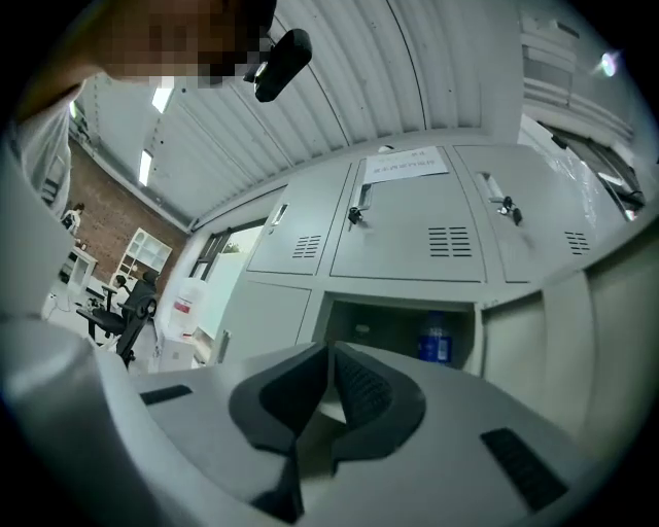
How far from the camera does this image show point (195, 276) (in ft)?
8.988

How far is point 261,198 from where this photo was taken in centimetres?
192.7

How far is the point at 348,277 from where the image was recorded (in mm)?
276

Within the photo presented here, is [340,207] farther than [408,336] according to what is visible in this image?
No

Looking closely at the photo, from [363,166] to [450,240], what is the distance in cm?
35.3

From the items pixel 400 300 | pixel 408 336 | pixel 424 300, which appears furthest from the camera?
pixel 408 336

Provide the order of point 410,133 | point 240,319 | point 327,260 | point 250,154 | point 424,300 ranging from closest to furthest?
point 424,300 < point 327,260 < point 240,319 < point 410,133 < point 250,154

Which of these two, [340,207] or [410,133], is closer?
[340,207]

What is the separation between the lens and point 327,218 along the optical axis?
37.8 centimetres

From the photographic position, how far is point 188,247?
294.4 centimetres

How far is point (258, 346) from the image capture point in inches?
11.31

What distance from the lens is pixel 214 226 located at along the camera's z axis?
2.933 meters

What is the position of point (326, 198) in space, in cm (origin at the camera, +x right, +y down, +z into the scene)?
(-1.3, -19.1, 42.8)

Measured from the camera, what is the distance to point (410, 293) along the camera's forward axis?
215mm

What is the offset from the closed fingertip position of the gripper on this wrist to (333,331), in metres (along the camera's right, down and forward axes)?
(0.011, 0.086, 0.200)

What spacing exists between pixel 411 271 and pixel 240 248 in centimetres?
263.4

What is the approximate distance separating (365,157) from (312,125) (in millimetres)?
1257

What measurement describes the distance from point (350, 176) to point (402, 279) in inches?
14.03

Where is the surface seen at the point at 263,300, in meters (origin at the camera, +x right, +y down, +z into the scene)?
(-0.161, 0.084, 0.345)

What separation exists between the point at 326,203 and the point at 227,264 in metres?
2.481

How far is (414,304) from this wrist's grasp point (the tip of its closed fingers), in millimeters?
175

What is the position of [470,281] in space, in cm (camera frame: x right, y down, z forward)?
(20.0, 2.4, 18.1)

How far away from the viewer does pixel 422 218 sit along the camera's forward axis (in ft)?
0.861

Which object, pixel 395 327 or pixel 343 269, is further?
pixel 395 327

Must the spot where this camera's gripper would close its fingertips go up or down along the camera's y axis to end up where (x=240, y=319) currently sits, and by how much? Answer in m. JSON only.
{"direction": "down", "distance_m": 0.086}

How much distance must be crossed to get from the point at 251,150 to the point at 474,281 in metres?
2.259

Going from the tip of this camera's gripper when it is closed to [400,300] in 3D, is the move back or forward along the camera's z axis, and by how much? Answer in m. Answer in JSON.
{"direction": "forward", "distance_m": 0.117}
